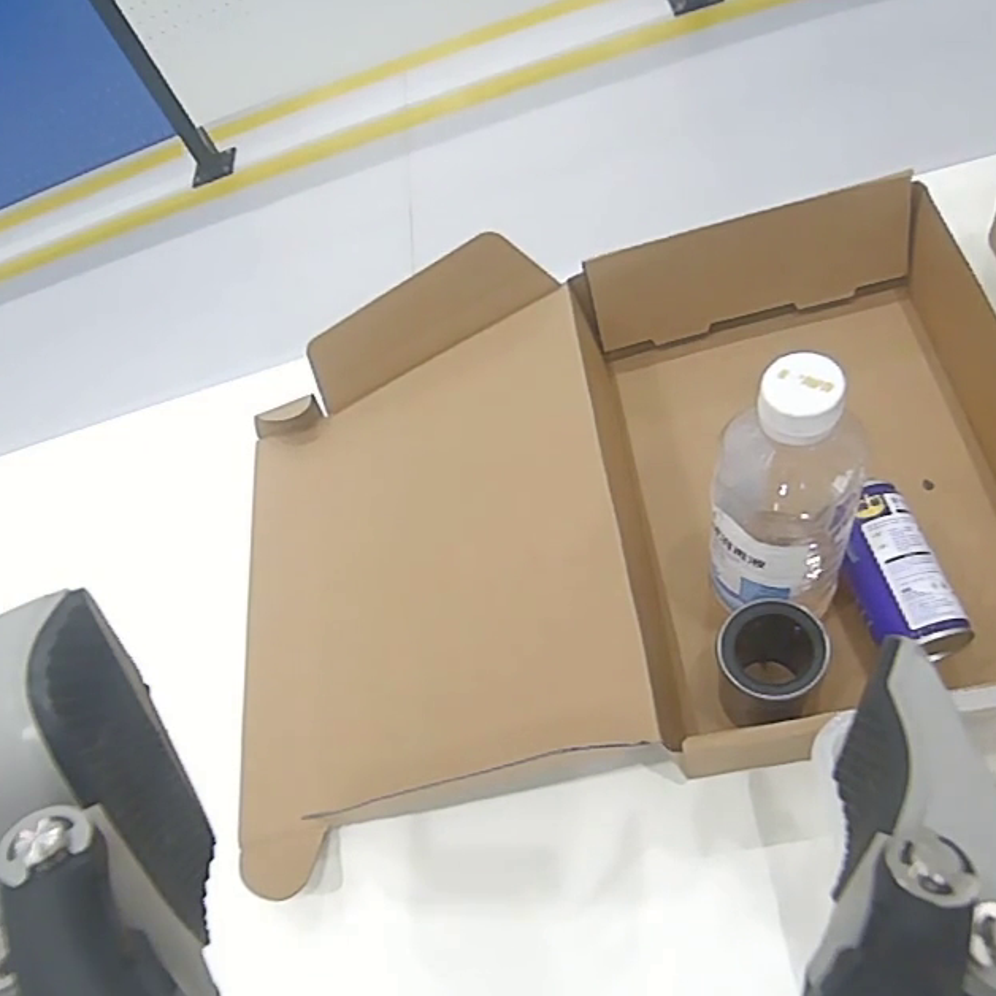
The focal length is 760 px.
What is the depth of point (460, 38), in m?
2.136
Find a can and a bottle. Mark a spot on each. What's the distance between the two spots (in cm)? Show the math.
Can: at (895, 576), depth ≈ 37.5 cm
Bottle: at (789, 471), depth ≈ 29.6 cm
Gap in the image plane ≈ 9.2 cm
Depth gap = 37.5 − 29.6 = 7.9 cm
Distance = √(gap in the image plane² + depth gap²) = √(9.2² + 7.9²) = 12.1 cm
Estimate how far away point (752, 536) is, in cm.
33.0
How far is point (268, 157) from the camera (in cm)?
225.8
